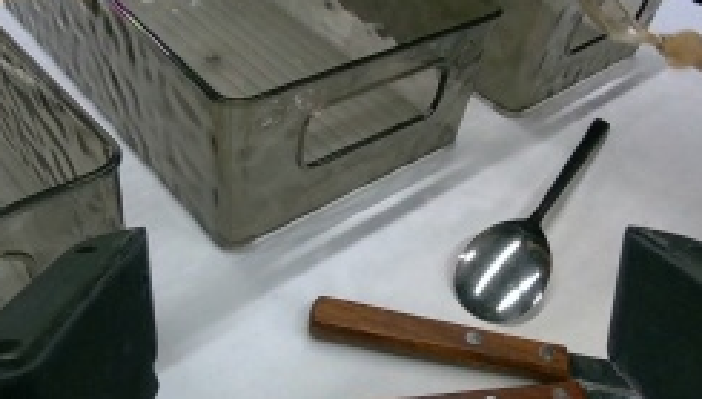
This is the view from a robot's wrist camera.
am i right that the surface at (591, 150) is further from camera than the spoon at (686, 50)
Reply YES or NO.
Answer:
YES
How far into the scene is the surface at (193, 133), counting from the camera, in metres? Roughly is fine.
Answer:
roughly 0.24 m
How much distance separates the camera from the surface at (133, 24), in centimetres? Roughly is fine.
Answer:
roughly 24 cm
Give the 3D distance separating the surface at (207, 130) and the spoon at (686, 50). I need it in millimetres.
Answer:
roughly 192 mm
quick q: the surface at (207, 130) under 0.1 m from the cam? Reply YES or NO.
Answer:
NO
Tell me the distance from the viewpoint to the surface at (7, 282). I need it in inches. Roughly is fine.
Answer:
roughly 9 in
